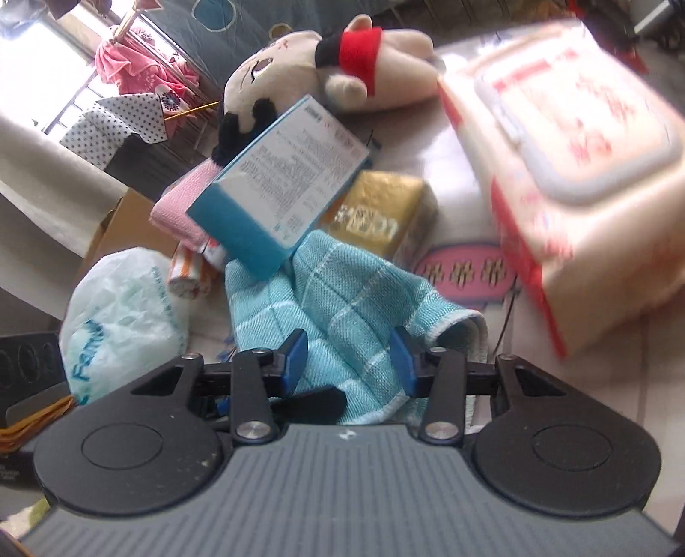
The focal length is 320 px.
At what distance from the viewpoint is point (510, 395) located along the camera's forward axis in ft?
0.21

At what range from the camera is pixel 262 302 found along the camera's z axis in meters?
0.19

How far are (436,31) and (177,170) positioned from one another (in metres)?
1.26

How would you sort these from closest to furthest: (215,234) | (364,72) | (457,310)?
1. (457,310)
2. (215,234)
3. (364,72)

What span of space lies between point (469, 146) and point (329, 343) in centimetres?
12.7

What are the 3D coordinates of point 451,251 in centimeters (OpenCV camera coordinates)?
(6.0, -0.5, 18.0)

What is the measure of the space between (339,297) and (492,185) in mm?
94

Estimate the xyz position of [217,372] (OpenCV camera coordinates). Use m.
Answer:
(-0.039, 0.034, 0.087)

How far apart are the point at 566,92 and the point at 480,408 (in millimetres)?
158

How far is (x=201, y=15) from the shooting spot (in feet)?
3.38

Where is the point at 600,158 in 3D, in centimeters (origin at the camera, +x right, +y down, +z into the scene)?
(10.1, -4.0, 9.3)

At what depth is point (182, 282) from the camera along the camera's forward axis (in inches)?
10.36

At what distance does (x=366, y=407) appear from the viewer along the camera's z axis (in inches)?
5.30

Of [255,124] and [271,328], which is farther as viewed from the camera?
[255,124]

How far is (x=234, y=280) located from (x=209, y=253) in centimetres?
6.2

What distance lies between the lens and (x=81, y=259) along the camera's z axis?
78.3 centimetres

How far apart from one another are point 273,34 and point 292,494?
1540mm

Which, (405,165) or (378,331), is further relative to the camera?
(405,165)

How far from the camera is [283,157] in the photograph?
20.8 centimetres

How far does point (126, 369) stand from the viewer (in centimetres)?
20.9

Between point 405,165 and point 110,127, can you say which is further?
point 110,127

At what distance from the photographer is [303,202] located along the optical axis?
0.690ft

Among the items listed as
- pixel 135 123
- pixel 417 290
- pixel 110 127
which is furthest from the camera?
pixel 135 123
